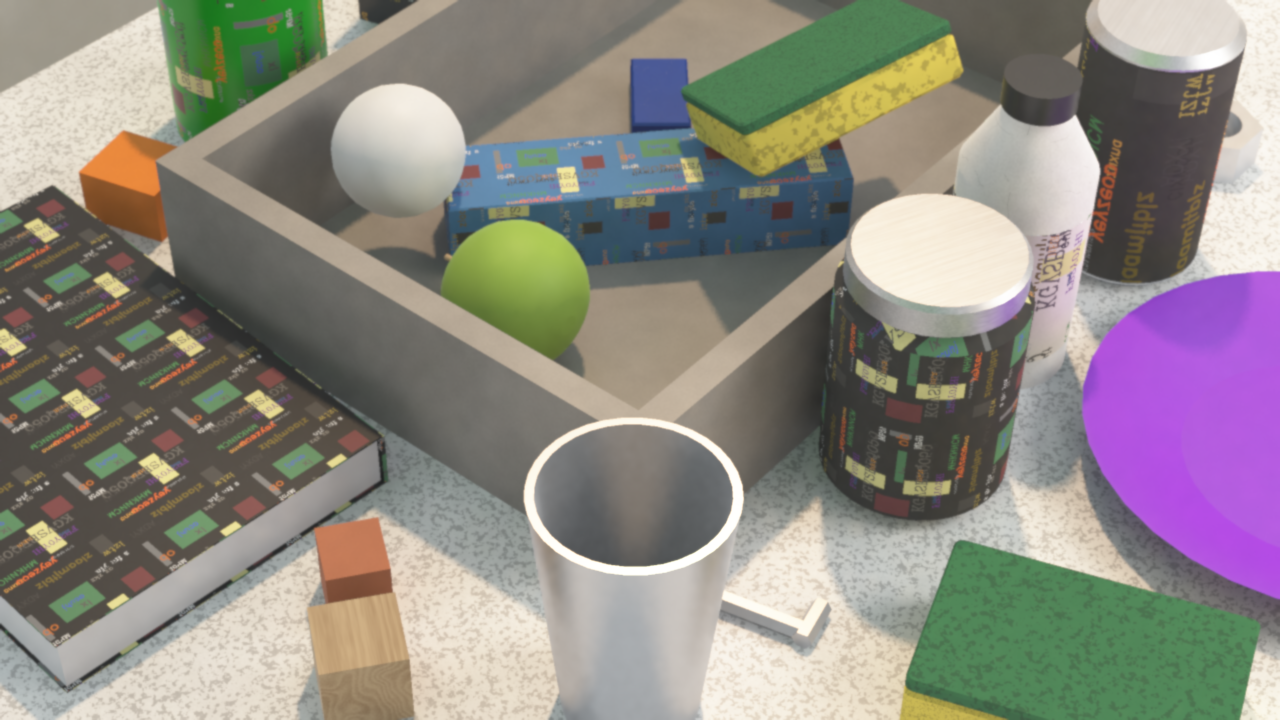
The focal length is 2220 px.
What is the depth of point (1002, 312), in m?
0.80
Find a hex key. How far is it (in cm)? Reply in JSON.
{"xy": [779, 620], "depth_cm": 82.4}
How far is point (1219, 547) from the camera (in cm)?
84.5
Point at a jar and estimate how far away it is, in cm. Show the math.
Position in the image: (925, 356)
Edge pixels: (911, 519), (944, 195)
Span in the image = sqrt((944 - 911)^2 + (519 - 195)^2) = 326 px
Real span ≈ 12.6 cm
Distance = focal length * real span / span in the image = 2220 * 12.6 / 326 = 85.8 cm
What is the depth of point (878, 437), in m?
0.84
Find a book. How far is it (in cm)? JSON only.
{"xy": [143, 444], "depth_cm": 86.1}
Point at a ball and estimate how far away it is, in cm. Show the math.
Position in the image: (398, 150)
Edge pixels: (350, 103), (445, 198)
Span in the image = sqrt((445 - 350)^2 + (198 - 103)^2) = 134 px
Real span ≈ 5.6 cm
Distance = focal length * real span / span in the image = 2220 * 5.6 / 134 = 92.8 cm
